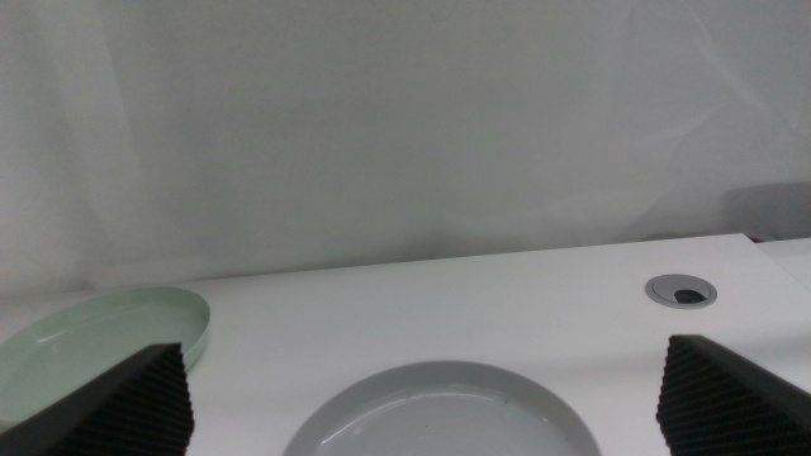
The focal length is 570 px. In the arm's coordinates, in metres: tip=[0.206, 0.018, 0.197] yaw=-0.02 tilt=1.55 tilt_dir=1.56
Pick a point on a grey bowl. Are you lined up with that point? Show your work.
Grey bowl: pixel (442, 412)
Spot straight below the gripper: below the image
Offset right in the image: about 0.002 m
Offset up in the image: about 0.213 m
Image right, in the arm's axes = (cos(yaw), sin(yaw)) = (cos(-0.02), sin(-0.02)) = (1.000, -0.020)
Image up, in the arm's axes = (-sin(yaw), cos(yaw)) = (0.020, 1.000)
Move = offset right * image right + offset up * image up = 0.002 * (1.000, -0.020) + 0.213 * (0.020, 1.000) = (0.006, 0.213) m
Target = tip + move = (0.206, 0.018) + (0.006, 0.213) = (0.212, 0.231) m
Length of the move = sqrt(0.006^2 + 0.213^2) = 0.213 m
Lined up (within 0.02 m)? 0.213 >= 0.02, so no
